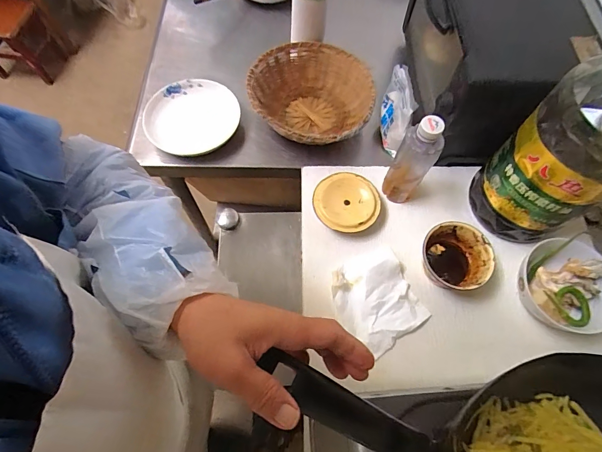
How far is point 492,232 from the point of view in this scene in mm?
613

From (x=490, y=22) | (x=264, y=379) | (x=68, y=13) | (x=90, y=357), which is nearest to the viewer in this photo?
(x=90, y=357)

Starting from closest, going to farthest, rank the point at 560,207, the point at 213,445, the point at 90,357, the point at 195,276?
the point at 90,357, the point at 195,276, the point at 560,207, the point at 213,445

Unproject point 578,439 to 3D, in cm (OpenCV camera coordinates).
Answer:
(27.7, 21.3, 35.4)

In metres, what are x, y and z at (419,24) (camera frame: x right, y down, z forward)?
(0.242, -0.414, 0.728)

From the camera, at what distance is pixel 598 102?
14.97 inches

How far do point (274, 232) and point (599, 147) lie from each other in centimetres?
45.7

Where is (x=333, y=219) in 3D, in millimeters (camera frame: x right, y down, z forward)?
(54, -11, 592)

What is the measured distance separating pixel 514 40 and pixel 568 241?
417 millimetres

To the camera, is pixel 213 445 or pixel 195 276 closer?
pixel 195 276

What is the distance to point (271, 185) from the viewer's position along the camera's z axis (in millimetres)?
1012

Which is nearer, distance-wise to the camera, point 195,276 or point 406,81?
point 195,276

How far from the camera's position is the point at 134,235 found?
0.27m

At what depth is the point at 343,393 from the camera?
270 mm

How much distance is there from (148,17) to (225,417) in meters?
1.89

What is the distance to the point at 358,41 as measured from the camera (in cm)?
93.2

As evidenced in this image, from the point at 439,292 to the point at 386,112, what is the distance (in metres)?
0.34

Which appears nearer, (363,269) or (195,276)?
(195,276)

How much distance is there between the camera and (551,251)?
0.57 meters

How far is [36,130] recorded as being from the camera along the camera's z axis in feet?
0.97

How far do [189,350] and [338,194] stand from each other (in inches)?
16.75

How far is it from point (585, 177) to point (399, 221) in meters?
0.27

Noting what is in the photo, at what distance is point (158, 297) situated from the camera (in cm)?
24.9
